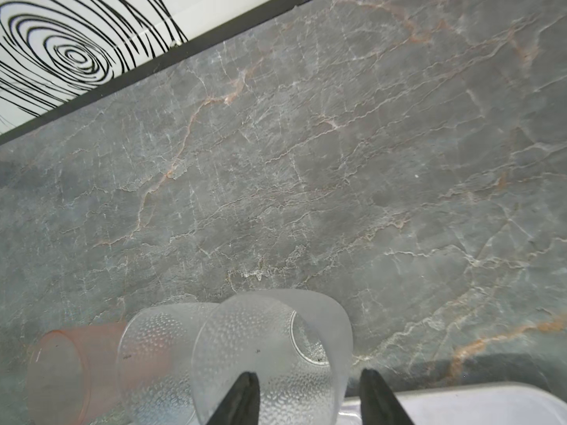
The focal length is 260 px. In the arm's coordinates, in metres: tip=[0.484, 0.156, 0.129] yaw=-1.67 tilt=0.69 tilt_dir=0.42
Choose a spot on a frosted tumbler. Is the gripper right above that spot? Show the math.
Frosted tumbler: pixel (79, 349)
Where the gripper would land: (361, 321)
Offset right in the picture ≈ -0.195 m
Offset up in the picture ≈ -0.018 m
Picture right, in the arm's axes = (cos(yaw), sin(yaw)) = (cos(-1.67), sin(-1.67)) = (-0.099, -0.995)
Picture up, in the arm's axes = (-sin(yaw), cos(yaw)) = (0.995, -0.099)
Move = offset right × picture right + offset up × picture up = -0.195 × (-0.099, -0.995) + (-0.018) × (0.995, -0.099) = (0.001, 0.196) m
New position = tip + move = (0.484, 0.156) + (0.001, 0.196) = (0.485, 0.352) m
Length of the move = √(0.001² + 0.196²) = 0.196 m
Lined up (within 0.02 m)? 0.196 ≥ 0.02, so no
